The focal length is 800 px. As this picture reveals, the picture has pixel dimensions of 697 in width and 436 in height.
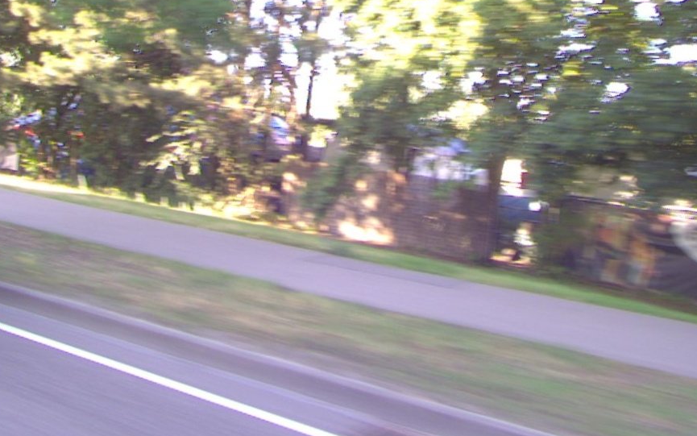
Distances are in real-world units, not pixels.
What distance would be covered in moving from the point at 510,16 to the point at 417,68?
2807 mm

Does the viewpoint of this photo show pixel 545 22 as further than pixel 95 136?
No

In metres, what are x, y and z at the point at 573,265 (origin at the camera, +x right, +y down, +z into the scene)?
(5.08, 1.02, 18.22)

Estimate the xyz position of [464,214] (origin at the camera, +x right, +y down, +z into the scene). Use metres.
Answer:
(2.80, -0.08, 19.42)

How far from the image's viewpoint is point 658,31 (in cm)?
1145

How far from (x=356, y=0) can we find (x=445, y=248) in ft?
21.0

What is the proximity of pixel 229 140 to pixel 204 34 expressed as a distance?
13344 mm

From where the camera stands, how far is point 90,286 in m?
7.70

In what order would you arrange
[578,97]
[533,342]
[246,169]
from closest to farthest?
1. [533,342]
2. [578,97]
3. [246,169]

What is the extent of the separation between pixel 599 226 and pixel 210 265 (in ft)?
35.2

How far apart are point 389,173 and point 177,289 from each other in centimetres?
1256

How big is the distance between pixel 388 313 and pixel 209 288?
196 centimetres

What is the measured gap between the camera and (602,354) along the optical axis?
7.62m

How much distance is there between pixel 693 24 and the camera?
35.3 feet

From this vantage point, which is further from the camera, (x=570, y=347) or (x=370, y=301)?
(x=370, y=301)

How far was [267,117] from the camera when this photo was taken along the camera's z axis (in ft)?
72.9

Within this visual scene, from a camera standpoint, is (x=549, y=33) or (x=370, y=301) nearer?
(x=370, y=301)

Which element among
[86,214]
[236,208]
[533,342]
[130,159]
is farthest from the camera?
[130,159]

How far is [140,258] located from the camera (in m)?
9.88

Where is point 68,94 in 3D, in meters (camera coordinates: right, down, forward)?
(-8.42, -3.58, 23.56)

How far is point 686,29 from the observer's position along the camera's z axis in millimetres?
10745

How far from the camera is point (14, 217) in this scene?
12062 millimetres

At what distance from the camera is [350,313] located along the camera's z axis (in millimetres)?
7941
